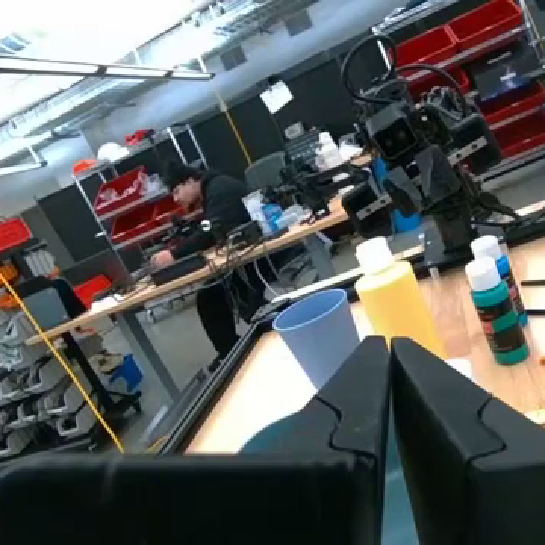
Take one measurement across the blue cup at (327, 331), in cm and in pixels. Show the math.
Physical size ≈ 6.9 cm
Edge pixels: (294, 355), (351, 315)
Apparent size = √((351 - 294)² + (355 - 315)²) = 70 px
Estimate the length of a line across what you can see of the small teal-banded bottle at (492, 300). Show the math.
Physical size ≈ 10.2 cm
Edge pixels: (478, 260), (514, 362)
Apparent size = √((514 - 478)² + (362 - 260)²) = 108 px
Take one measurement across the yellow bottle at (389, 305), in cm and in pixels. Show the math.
Physical size ≈ 4.5 cm
Edge pixels: (368, 315), (420, 293)
Apparent size = √((420 - 368)² + (315 - 293)²) = 56 px
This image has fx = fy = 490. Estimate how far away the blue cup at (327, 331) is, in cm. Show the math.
Depth = focal length · physical size / apparent size = 490 · 6.9 / 70 = 48.3 cm
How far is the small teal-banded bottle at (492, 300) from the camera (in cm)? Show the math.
Depth = focal length · physical size / apparent size = 490 · 10.2 / 108 = 46.3 cm
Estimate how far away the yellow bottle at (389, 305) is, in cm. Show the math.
Depth = focal length · physical size / apparent size = 490 · 4.5 / 56 = 39.4 cm
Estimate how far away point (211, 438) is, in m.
0.56
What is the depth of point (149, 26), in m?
4.30
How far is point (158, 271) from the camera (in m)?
2.37
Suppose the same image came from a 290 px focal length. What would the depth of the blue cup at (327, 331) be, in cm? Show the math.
Depth = focal length · physical size / apparent size = 290 · 6.9 / 70 = 28.6 cm
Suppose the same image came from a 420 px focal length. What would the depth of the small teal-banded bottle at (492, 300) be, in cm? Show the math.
Depth = focal length · physical size / apparent size = 420 · 10.2 / 108 = 39.7 cm
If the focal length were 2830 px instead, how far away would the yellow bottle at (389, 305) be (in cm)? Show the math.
Depth = focal length · physical size / apparent size = 2830 · 4.5 / 56 = 227.4 cm
